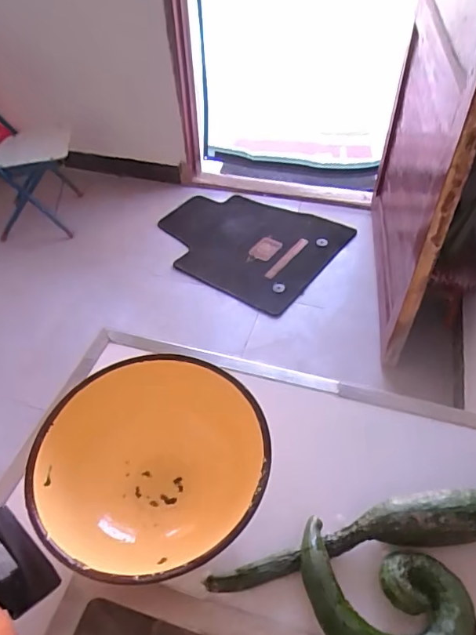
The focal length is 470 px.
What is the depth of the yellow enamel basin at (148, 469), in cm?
38.7
